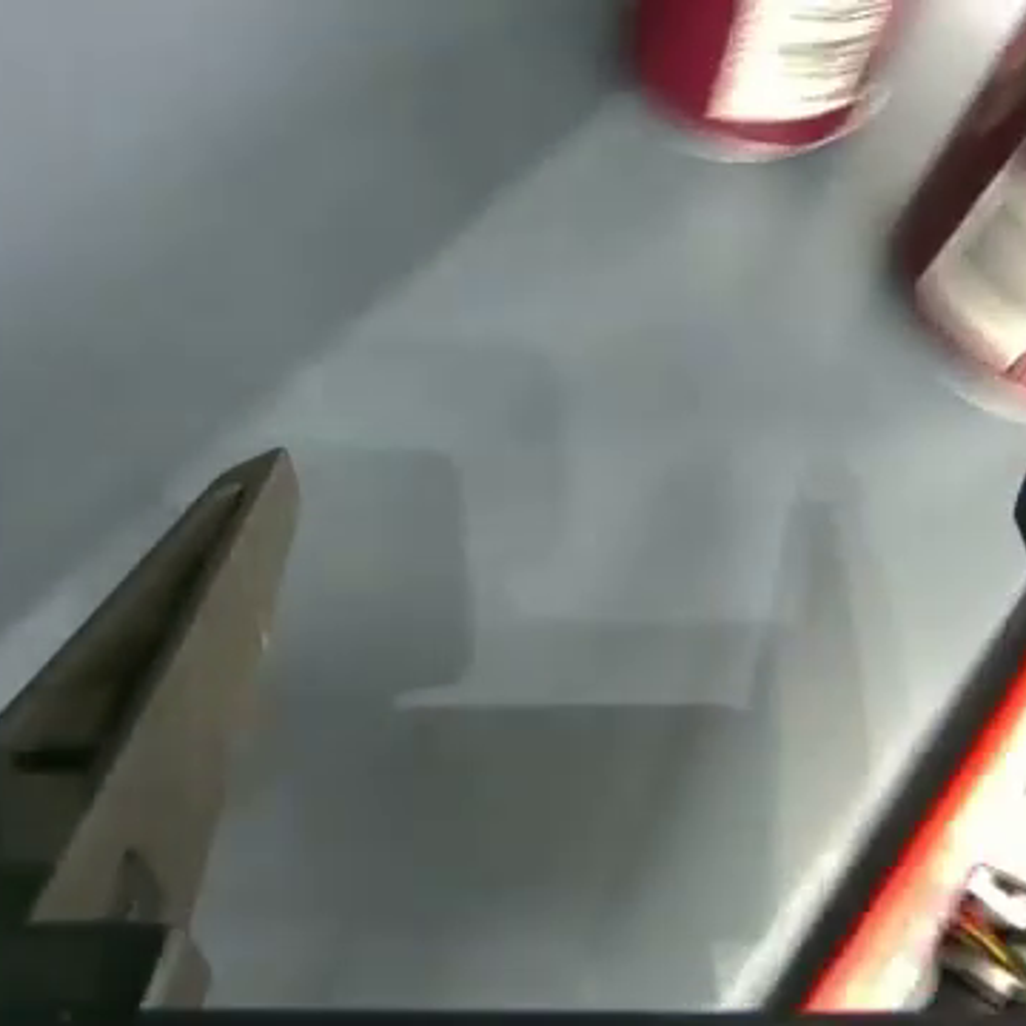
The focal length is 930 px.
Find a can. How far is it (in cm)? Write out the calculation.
Pixel: (756, 69)
Edge pixels: (639, 79), (873, 79)
Size in pixels = 873 - 639 = 234 px
Physical size ≈ 5.0 cm
Distance = focal length * physical size / size in pixels = 930 * 5.0 / 234 = 19.9 cm
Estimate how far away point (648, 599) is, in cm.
16.3
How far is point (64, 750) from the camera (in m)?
0.080
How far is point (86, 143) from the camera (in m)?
0.187
